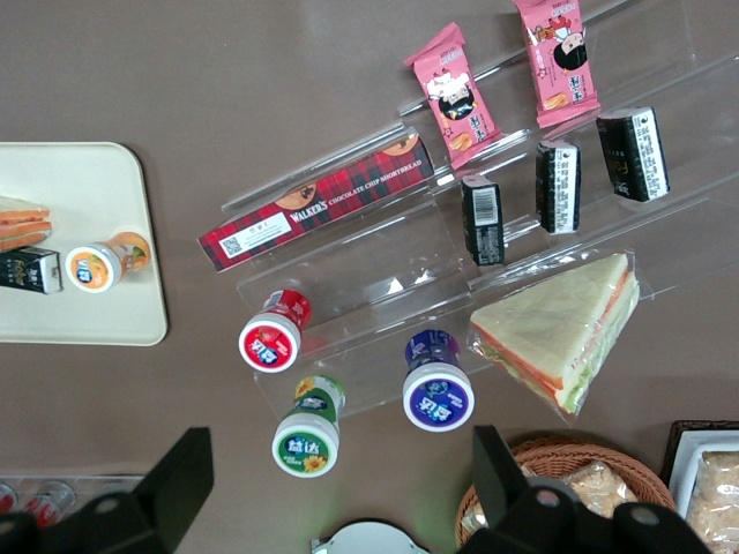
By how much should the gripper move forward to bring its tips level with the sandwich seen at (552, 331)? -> 0.177 metres from the fingertips.
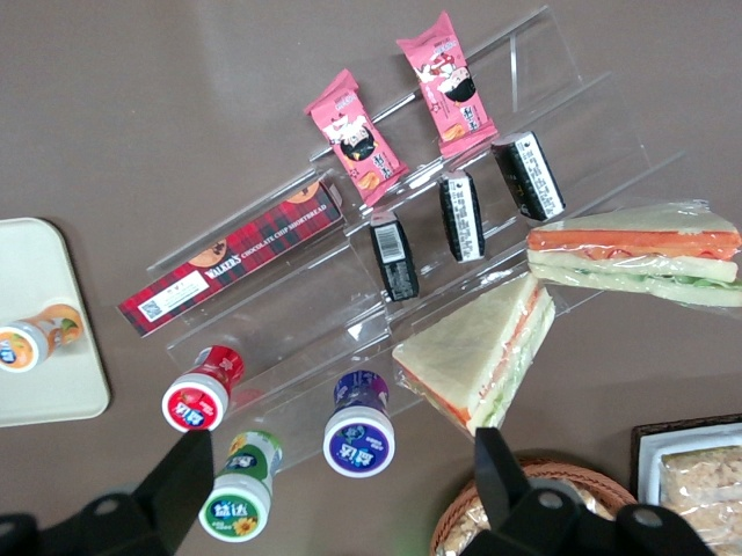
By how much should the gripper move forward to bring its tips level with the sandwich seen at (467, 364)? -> 0.169 metres from the fingertips.
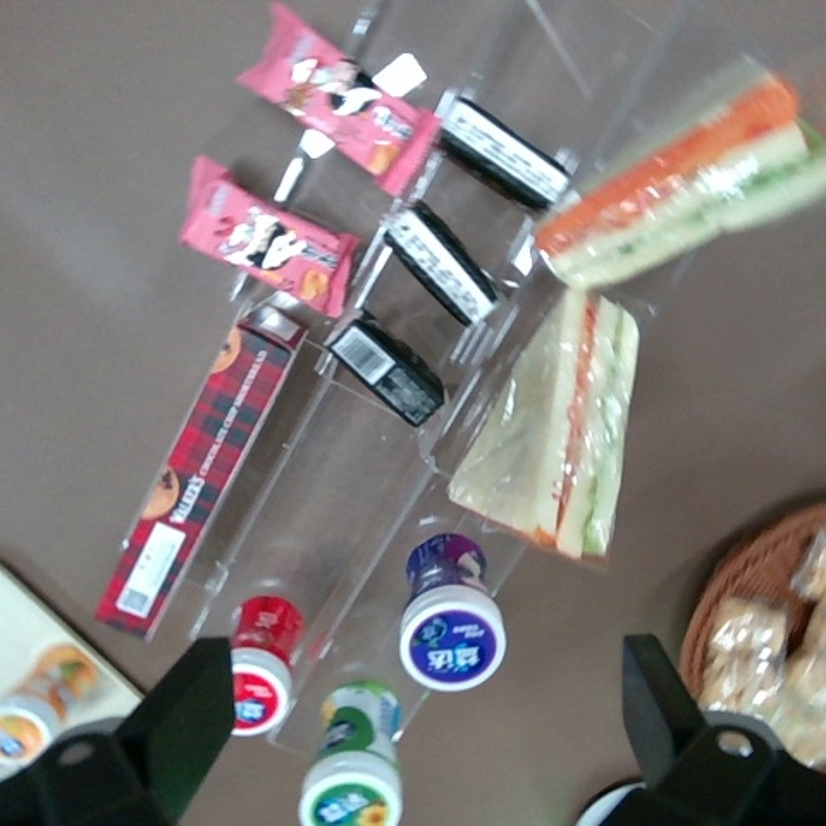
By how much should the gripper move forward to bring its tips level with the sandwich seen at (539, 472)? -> 0.154 metres from the fingertips.
